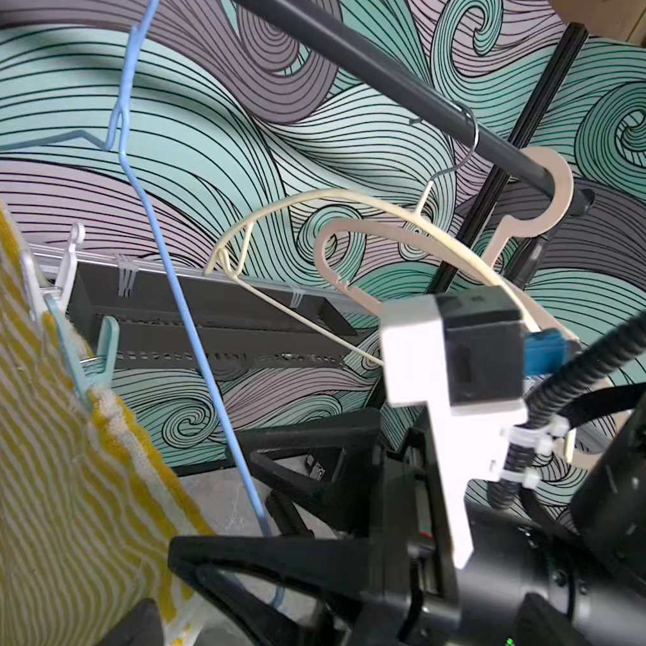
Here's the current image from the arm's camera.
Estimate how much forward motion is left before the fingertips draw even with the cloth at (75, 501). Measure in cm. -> About 10.2 cm.
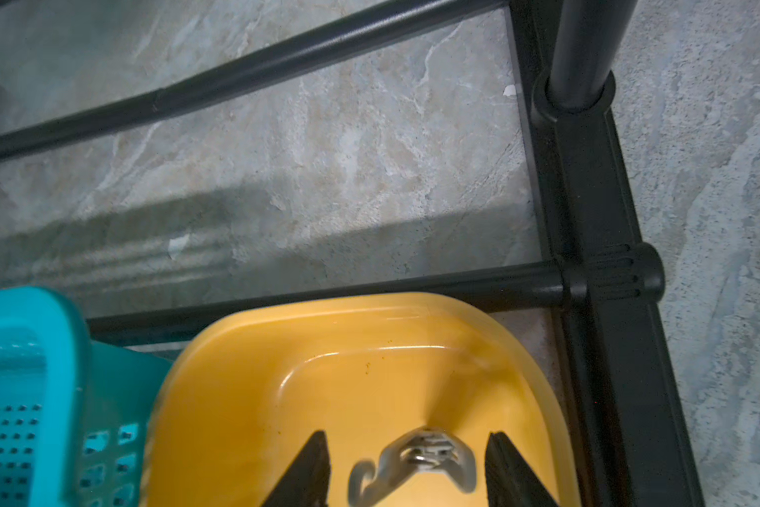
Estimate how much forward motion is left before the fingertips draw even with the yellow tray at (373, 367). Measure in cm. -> About 7.7 cm.
